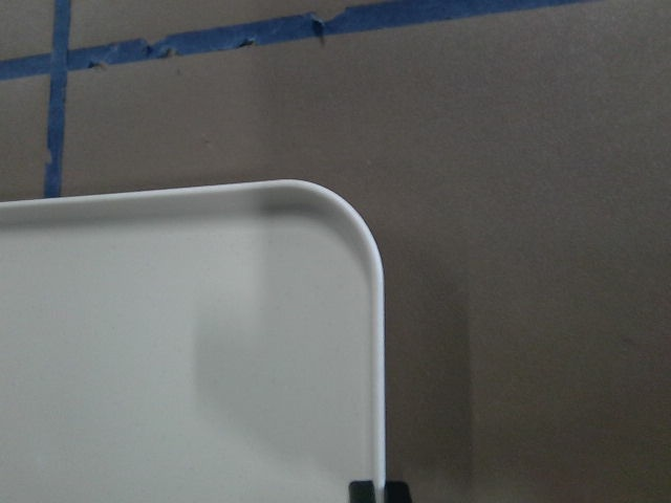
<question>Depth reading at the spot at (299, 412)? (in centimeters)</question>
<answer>17.6 cm</answer>
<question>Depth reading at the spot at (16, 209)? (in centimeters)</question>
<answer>21.3 cm</answer>
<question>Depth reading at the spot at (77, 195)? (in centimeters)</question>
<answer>21.9 cm</answer>
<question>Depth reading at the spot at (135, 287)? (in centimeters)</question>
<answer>20.2 cm</answer>
